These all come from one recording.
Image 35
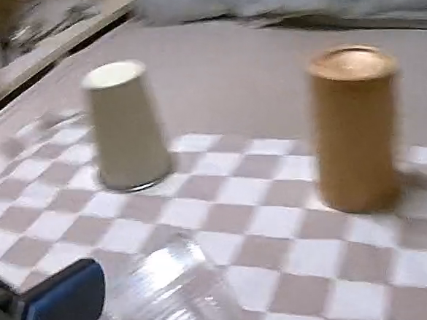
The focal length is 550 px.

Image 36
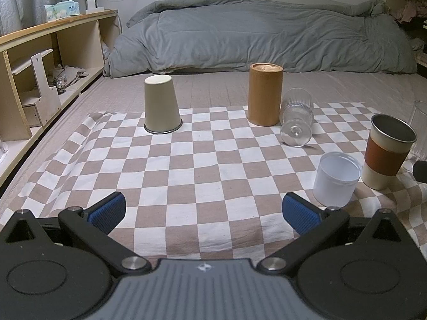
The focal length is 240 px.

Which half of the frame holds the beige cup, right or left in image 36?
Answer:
right
